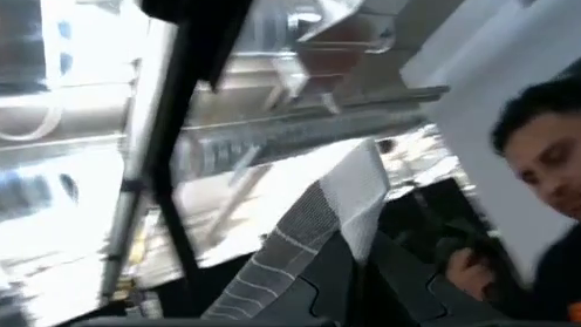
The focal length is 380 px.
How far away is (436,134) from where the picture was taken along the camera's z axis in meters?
3.602

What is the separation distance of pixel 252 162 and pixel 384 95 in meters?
1.481

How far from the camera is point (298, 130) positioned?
3464 millimetres

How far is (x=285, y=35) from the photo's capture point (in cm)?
256.5

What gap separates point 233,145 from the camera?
10.710 feet

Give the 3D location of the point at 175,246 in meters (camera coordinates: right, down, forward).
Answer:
(-0.214, 0.156, 0.725)

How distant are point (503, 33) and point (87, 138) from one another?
3.255 m

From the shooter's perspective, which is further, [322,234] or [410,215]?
[410,215]

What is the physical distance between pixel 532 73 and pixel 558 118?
112.33 inches

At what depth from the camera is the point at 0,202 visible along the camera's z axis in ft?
8.062

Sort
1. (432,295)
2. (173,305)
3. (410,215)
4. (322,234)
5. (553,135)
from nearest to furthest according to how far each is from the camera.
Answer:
(432,295), (322,234), (553,135), (173,305), (410,215)

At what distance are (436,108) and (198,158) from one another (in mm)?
2267

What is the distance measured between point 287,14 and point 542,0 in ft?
6.781

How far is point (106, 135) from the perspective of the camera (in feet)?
8.177

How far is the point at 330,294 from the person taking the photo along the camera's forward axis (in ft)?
0.210

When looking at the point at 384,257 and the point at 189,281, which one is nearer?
the point at 384,257

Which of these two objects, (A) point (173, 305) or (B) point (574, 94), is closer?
(B) point (574, 94)

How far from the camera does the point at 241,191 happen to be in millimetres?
3527

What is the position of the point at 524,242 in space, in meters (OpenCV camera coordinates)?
(1.950, 0.654, 2.960)

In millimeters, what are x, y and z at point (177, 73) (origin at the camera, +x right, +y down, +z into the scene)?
(-152, -122, 538)

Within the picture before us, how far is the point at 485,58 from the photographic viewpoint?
3216mm

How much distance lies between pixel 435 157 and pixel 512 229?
0.955 m

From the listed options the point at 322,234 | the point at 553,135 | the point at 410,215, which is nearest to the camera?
the point at 322,234
